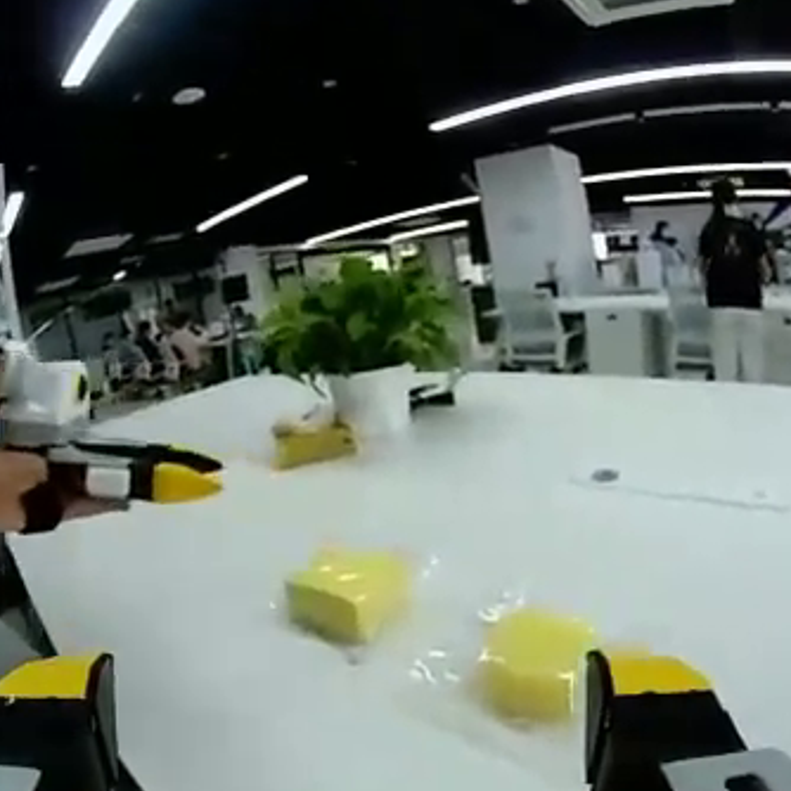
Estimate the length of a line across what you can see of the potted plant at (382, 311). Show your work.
Real span ~ 25.7 cm
Edges: (327, 381), (417, 269)
Span in the image = sqrt((417 - 327)**2 + (381 - 269)**2) = 144 px
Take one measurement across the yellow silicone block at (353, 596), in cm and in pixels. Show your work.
Real span ~ 10.3 cm
Edges: (287, 596), (408, 596)
Span in the image = 408 - 287 = 121 px
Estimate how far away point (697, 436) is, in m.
0.636
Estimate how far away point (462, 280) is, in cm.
518.7
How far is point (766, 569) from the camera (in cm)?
32.2
